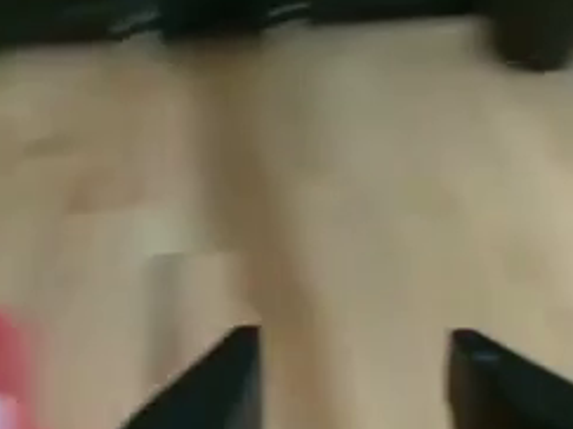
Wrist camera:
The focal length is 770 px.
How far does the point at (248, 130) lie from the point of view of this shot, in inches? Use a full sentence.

The camera's distance to the point at (248, 130) comes out to 19.2 inches.

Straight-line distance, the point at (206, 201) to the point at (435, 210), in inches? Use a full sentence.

Going straight from the point at (206, 201) to the point at (435, 210) covers 5.1 inches.

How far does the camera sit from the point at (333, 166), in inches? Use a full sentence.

Along the camera's viewing axis, the point at (333, 166) is 18.1 inches out.

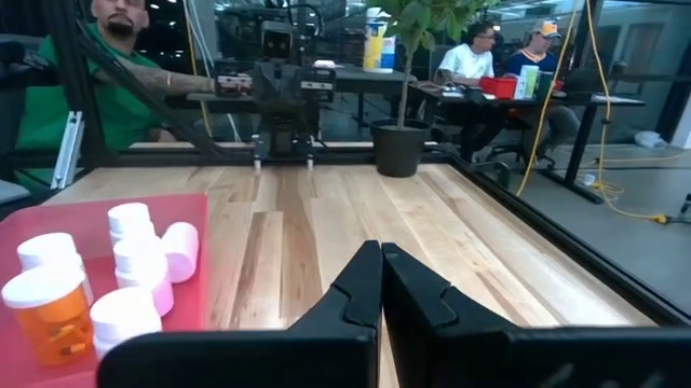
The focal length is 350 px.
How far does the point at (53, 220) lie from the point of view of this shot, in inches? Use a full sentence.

The camera's distance to the point at (53, 220) comes out to 14.7 inches.

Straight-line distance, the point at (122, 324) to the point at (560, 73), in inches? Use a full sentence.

Going straight from the point at (122, 324) to the point at (560, 73) covers 132.5 inches.

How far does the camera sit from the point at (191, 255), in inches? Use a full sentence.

Along the camera's viewing axis, the point at (191, 255) is 14.1 inches out.

